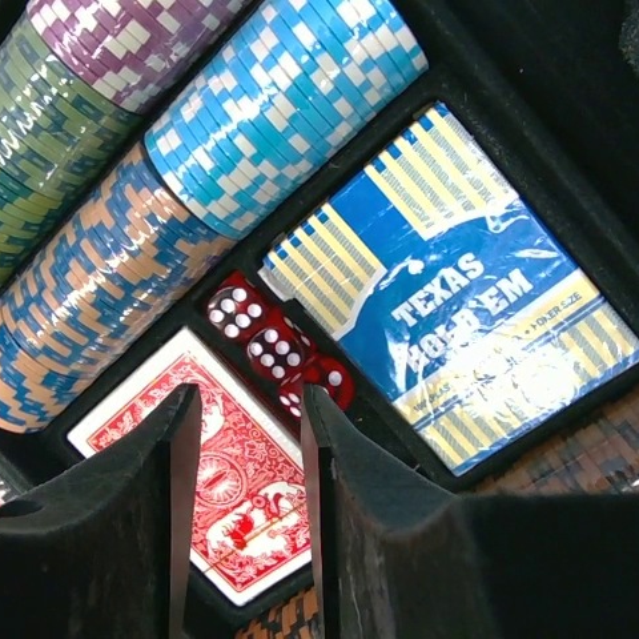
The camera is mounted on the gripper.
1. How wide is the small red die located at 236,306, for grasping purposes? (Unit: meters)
0.017 meters
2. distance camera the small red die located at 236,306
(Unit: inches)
6.9 inches
